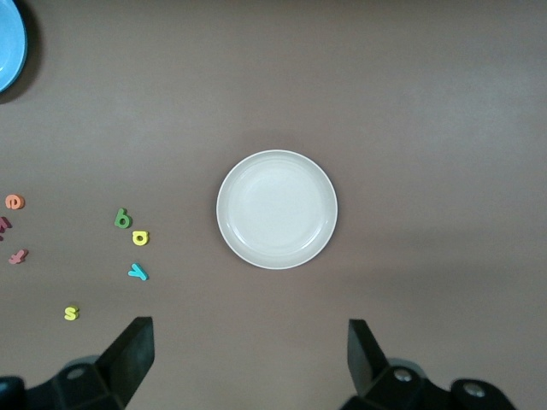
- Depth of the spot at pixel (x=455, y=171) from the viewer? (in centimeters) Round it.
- Roughly 56 cm.
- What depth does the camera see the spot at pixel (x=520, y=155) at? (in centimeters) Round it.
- Roughly 55 cm.
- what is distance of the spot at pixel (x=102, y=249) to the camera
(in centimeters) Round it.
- Roughly 58 cm.
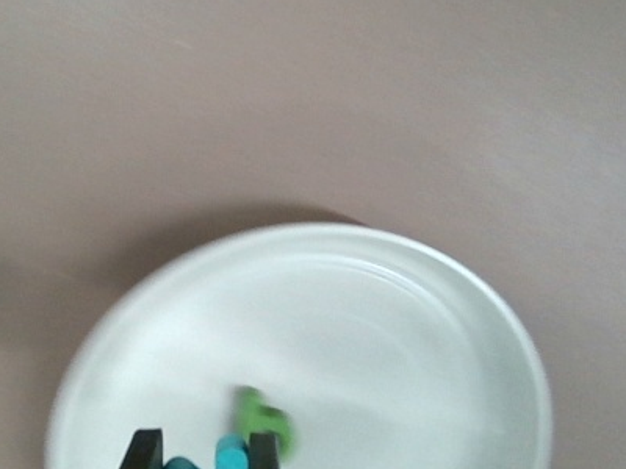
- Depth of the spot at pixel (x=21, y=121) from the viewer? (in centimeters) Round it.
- Roughly 21 cm.
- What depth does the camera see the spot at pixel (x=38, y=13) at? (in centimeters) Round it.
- Roughly 21 cm.
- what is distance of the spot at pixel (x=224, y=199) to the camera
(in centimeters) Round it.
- Roughly 24 cm.
